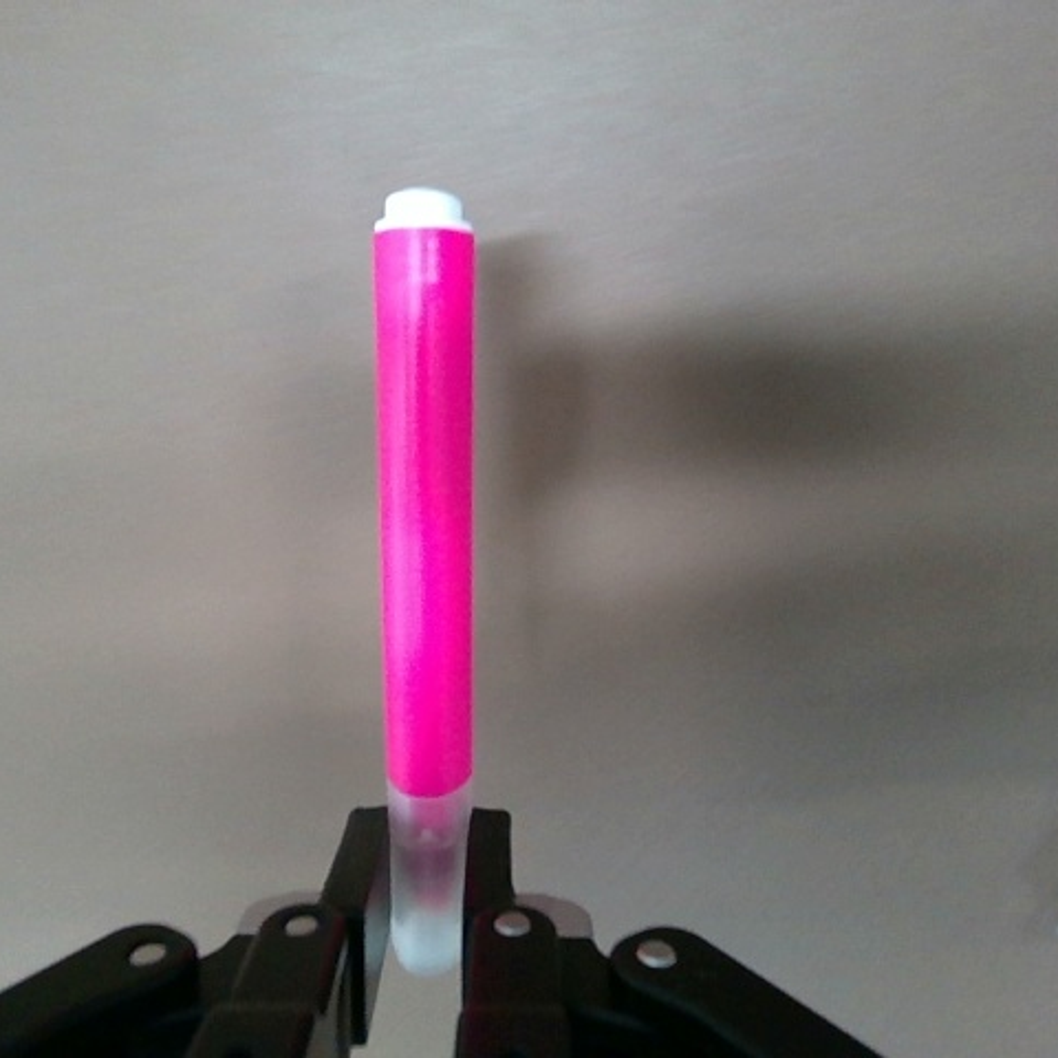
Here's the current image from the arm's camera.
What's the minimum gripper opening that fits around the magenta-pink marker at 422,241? Around 1.4 centimeters
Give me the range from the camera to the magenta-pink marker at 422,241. Around 11.7 centimeters
